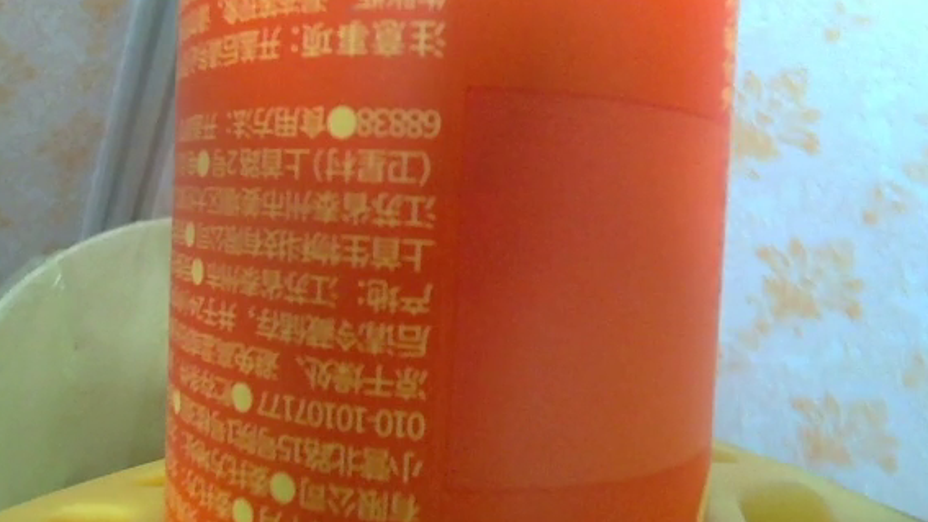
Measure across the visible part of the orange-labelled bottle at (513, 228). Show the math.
Physical size ≈ 5.2 cm
Opposite edges: (173, 219), (723, 235)
Apparent size = √((723 − 173)² + (235 − 219)²) = 550 px
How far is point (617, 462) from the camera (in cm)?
5.1
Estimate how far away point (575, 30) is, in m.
0.047
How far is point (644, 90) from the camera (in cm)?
5.0
